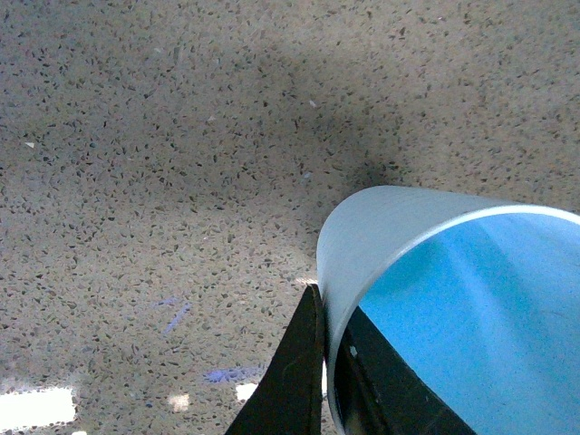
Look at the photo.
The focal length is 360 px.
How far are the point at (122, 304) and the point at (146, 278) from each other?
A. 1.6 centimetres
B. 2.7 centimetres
A
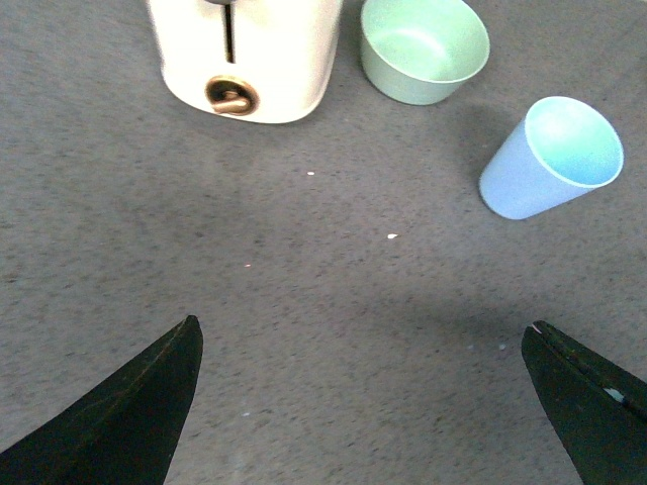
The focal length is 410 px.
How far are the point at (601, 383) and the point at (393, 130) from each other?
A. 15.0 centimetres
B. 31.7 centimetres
B
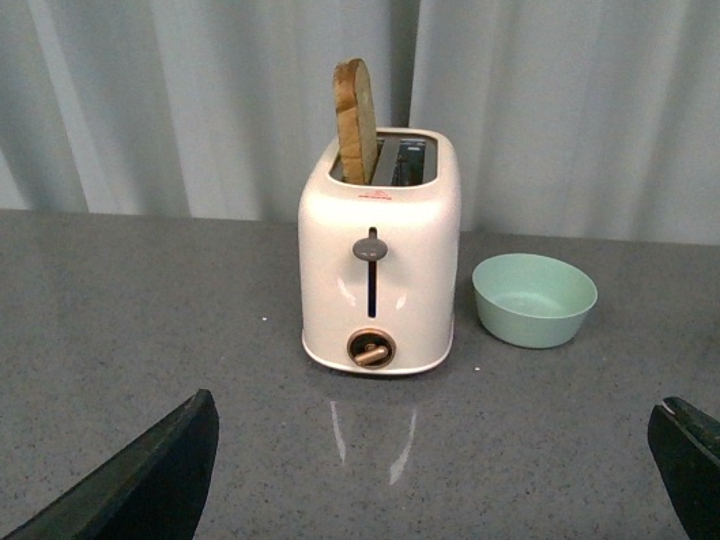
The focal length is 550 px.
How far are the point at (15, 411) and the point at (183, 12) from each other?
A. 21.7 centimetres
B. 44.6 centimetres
B
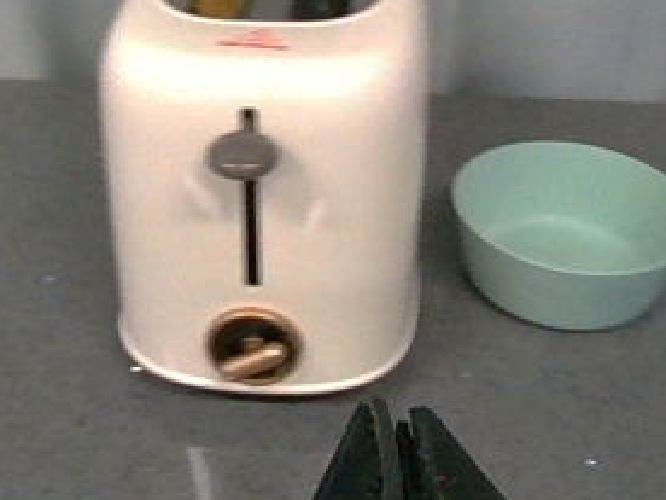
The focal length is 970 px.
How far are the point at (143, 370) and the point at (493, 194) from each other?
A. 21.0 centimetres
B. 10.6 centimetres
A
